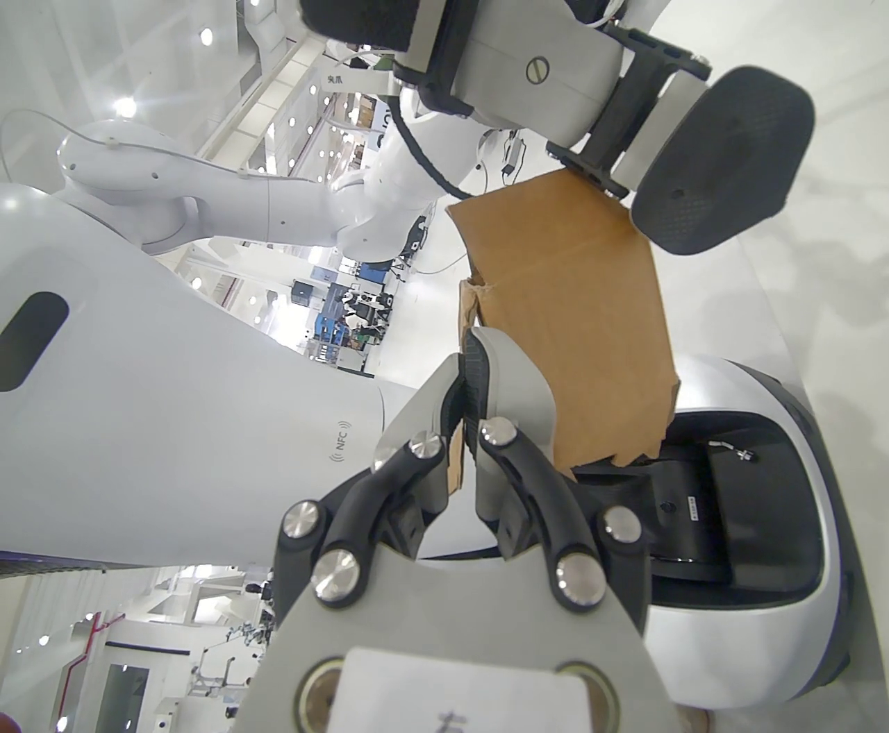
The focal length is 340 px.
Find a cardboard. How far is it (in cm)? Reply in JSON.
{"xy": [563, 271], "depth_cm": 12.2}
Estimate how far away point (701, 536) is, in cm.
53.8
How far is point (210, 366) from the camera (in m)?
0.272
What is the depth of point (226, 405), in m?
0.269
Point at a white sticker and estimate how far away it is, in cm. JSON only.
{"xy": [384, 691], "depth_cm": 4.4}
